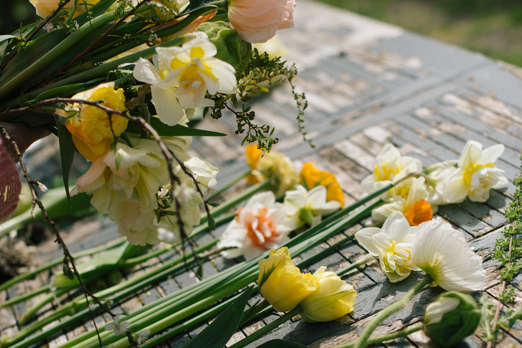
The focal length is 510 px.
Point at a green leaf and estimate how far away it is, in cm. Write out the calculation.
Pixel: (173, 130)
Opposite edges: (128, 126), (225, 135)
Size in pixels = sqrt((225 - 128)**2 + (135 - 126)**2) = 97 px
Actual size ~ 9.0 cm
Depth = focal length * actual size / size in pixels = 510 * 9.0 / 97 = 47.3 cm
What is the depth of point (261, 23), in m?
0.442
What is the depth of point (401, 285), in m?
0.538
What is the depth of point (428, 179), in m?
0.639
